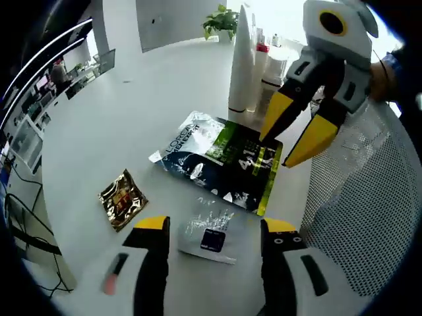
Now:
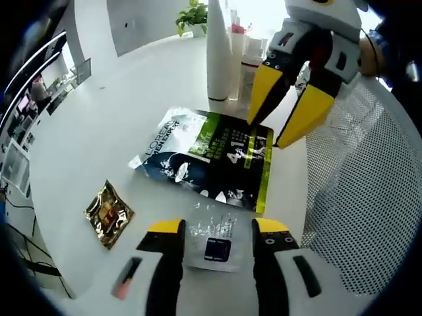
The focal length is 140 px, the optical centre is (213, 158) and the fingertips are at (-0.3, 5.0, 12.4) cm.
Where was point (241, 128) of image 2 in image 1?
[254, 139]
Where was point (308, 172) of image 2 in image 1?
[310, 185]
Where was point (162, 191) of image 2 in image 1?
[177, 186]
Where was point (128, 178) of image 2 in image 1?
[148, 170]
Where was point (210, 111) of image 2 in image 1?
[228, 120]
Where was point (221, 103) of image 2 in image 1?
[240, 114]
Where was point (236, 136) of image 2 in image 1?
[249, 145]
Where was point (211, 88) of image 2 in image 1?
[232, 100]
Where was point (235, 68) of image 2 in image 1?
[255, 84]
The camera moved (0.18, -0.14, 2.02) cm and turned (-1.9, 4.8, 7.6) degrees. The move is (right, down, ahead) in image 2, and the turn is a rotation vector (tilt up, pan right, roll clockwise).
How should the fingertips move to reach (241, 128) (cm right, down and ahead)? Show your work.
In image 1: (254, 139)
Lens distortion: small
Corrected for the turn = (254, 139) rotated by (1.9, -4.8, -7.6) degrees = (239, 130)
Shift in x = 239 - 241 = -2 px, too small to triangulate
Depth ≈ 17.8 cm
Right of the camera = (x - centre x) * depth / focal length = (241 - 213) * 17.8 / 140 = 3.6 cm
Down from the camera = (y - centre y) * depth / focal length = (128 - 158) * 17.8 / 140 = -3.8 cm
From the fingertips = (right, down, depth) - fingertips = (3.6, -3.8, 17.8) - (-0.3, 5.0, 12.4) = (3.9, -8.8, 5.4) cm
Between the fingers? no
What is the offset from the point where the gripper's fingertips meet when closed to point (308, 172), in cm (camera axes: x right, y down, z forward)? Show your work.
In image 1: (310, 185)
Lens distortion: too large to triangulate
Depth ≈ 15.2 cm
Right of the camera ≈ 12.5 cm
Down from the camera ≈ 2.0 cm
From the fingertips = (right, down, depth) - fingertips = (12.5, 2.0, 15.2) - (-0.3, 5.0, 12.4) = (12.8, -3.0, 2.8) cm
Between the fingers? no
